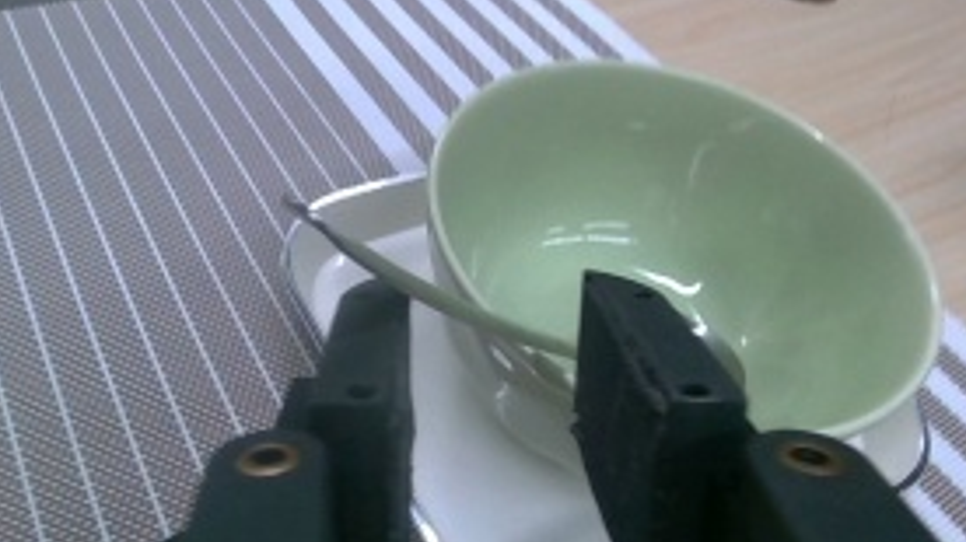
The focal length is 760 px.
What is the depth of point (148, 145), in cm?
26.5
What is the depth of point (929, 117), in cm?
35.6
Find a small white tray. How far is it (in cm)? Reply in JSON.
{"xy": [502, 505], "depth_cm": 19.8}
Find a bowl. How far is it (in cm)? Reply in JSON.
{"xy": [621, 169], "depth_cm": 23.0}
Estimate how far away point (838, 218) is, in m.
0.203
